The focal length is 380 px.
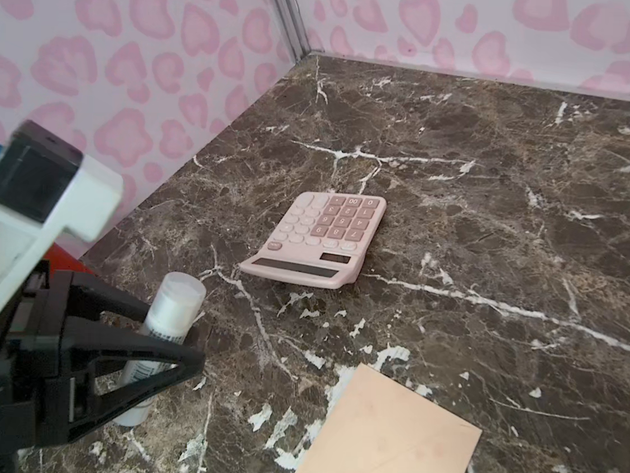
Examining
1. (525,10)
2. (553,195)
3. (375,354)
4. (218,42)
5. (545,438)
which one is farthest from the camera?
(218,42)

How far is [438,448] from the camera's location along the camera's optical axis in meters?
0.26

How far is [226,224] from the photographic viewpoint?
1.702 ft

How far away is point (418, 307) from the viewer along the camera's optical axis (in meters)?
0.34

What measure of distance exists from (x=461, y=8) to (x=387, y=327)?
437 millimetres

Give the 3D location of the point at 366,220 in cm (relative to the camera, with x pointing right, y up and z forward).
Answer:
(5.8, 1.5, 41.1)

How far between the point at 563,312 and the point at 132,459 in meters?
0.41

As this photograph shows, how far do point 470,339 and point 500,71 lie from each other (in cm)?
40.5

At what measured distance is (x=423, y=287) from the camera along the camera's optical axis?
35.6cm

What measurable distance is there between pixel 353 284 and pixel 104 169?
0.839 ft

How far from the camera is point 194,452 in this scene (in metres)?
0.33

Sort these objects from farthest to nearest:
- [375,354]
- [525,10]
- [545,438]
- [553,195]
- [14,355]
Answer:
1. [525,10]
2. [553,195]
3. [375,354]
4. [545,438]
5. [14,355]

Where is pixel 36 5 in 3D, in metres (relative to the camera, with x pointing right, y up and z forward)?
(-0.360, 0.278, 0.546)

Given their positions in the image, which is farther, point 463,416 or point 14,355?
point 463,416

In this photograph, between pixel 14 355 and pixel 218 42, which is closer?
pixel 14 355

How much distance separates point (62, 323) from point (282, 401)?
196 millimetres

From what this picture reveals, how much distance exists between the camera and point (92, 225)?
0.588 feet

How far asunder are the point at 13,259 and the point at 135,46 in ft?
1.82

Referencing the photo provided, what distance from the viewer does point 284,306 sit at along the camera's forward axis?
400mm

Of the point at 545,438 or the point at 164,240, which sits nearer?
the point at 545,438

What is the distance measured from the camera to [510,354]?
0.951ft

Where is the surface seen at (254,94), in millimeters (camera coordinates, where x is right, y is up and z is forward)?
(-119, 263, 797)

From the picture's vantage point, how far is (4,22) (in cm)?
53.0
